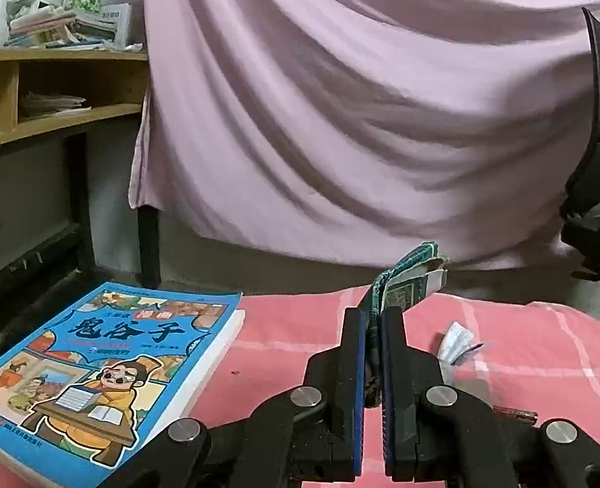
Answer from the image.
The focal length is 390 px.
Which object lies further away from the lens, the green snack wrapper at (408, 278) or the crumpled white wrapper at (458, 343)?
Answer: The crumpled white wrapper.
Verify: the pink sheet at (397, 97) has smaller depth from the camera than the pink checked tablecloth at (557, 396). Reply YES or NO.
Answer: NO.
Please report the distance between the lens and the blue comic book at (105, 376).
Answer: 7.9 inches.
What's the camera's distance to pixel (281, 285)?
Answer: 47.0 inches.
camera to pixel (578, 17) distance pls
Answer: 28.6 inches.
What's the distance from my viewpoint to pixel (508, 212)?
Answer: 37.6 inches.
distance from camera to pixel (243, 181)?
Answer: 38.5 inches.
